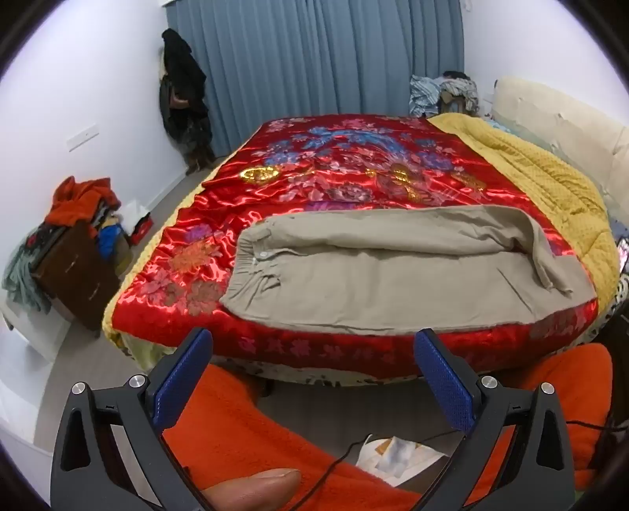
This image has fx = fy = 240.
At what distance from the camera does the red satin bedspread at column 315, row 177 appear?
29.2 in

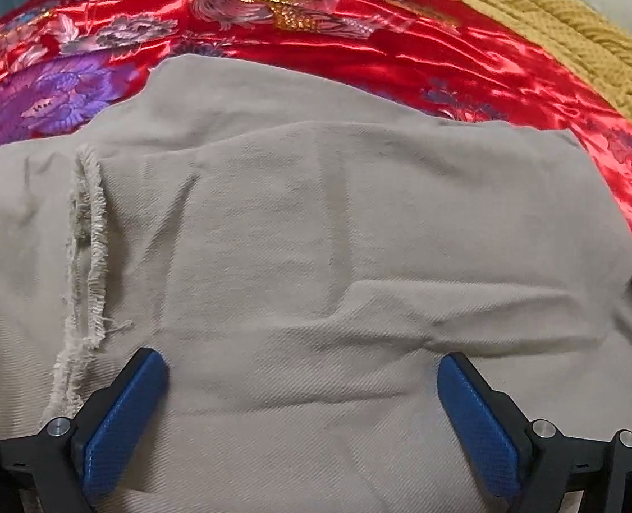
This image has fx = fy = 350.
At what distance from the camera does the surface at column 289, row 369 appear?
3.9 in

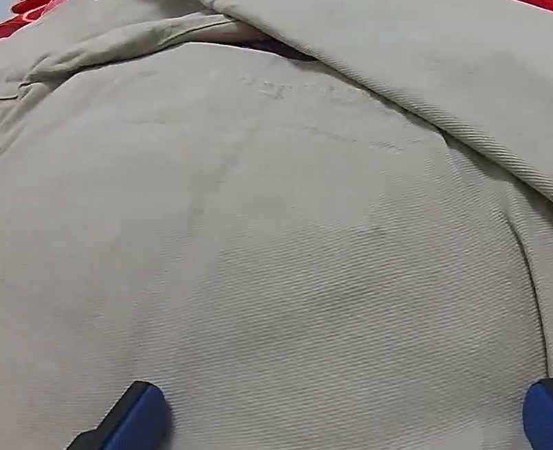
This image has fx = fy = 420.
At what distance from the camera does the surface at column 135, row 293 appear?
5.2 in

